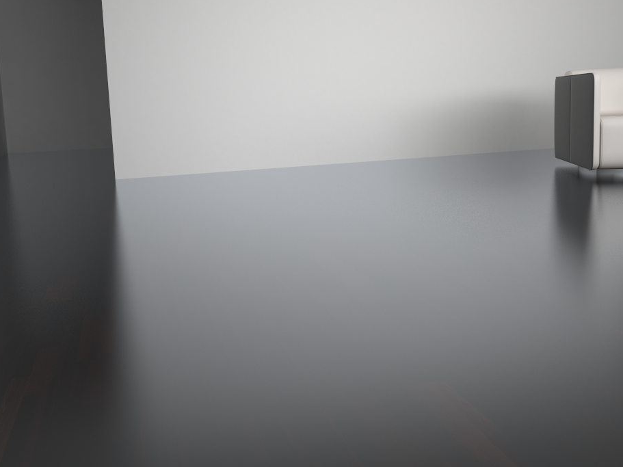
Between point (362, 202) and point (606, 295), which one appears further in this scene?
point (362, 202)

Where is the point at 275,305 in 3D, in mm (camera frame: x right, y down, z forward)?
(-96, 195, 1669)

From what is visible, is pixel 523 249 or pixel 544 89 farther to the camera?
pixel 544 89

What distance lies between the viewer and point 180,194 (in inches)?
148

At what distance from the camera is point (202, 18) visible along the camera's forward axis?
15.1 ft

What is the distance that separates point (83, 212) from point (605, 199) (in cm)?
273

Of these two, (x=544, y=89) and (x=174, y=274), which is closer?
(x=174, y=274)

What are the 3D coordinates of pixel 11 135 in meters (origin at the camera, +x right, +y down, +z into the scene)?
(-3.99, -1.30, 7.98)

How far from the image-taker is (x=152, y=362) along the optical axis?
4.43 ft

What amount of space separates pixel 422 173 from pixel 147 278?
9.04 ft

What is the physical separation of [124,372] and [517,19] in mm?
5260

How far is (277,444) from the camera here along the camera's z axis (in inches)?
40.1

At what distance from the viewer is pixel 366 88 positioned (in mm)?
5131

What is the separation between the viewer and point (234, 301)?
1.72 m

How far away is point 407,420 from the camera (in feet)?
3.51

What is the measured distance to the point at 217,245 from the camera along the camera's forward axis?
7.85ft

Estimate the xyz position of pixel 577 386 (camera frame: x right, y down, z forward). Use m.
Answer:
(0.50, 0.29, 1.16)

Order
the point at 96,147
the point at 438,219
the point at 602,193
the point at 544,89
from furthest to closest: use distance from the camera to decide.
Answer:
the point at 96,147
the point at 544,89
the point at 602,193
the point at 438,219

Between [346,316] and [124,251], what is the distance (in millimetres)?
1128

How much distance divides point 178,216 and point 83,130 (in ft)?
19.4

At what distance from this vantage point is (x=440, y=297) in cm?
168

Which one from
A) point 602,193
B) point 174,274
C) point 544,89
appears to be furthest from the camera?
point 544,89

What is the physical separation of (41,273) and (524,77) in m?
4.84
